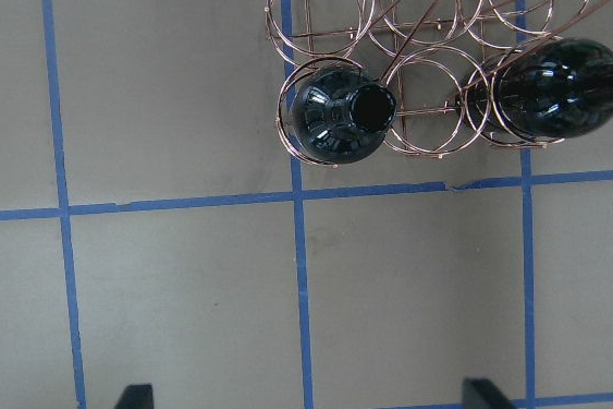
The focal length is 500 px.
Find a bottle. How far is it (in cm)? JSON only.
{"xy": [343, 112], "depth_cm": 27.8}
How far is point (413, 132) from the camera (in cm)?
51.3
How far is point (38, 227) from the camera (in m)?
0.524
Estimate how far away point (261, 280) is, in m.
0.526
